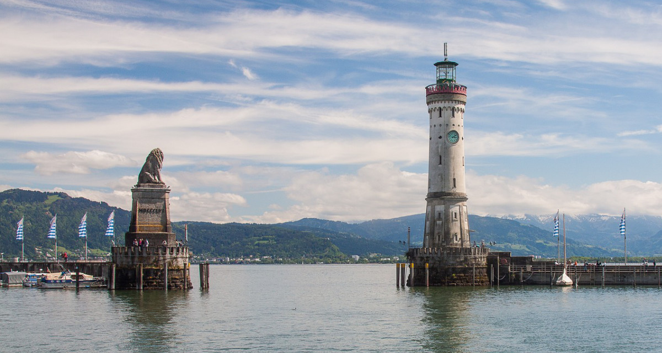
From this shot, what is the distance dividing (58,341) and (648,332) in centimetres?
3993

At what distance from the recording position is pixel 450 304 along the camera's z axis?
73.1 metres

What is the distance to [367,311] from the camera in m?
70.1

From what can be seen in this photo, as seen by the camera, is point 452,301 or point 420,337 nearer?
point 420,337

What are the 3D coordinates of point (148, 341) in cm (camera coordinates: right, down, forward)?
(-1161, 1049, 4969)

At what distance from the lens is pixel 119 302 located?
7275 centimetres

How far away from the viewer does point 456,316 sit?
2507 inches

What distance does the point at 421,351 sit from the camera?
47.2m

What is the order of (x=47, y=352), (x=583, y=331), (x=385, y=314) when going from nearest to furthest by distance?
1. (x=47, y=352)
2. (x=583, y=331)
3. (x=385, y=314)

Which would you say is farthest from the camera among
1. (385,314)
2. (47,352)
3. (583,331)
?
(385,314)

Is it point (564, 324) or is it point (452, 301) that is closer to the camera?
point (564, 324)

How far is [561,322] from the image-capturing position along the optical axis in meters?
60.3

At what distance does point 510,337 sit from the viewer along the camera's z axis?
172 ft

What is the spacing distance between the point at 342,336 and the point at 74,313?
85.2 ft

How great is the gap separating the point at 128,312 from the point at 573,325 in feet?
116

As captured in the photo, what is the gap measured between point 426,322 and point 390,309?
34.8ft

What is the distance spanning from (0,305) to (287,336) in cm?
3563

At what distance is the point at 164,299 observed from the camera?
74562 mm

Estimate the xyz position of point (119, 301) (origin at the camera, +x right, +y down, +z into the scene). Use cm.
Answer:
(-1981, 1175, 7325)

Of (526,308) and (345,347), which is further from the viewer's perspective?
(526,308)

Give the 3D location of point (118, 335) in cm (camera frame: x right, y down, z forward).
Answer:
(-1424, 1062, 5238)

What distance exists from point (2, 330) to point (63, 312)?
1128 cm

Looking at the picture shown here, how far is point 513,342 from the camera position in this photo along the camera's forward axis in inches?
1988
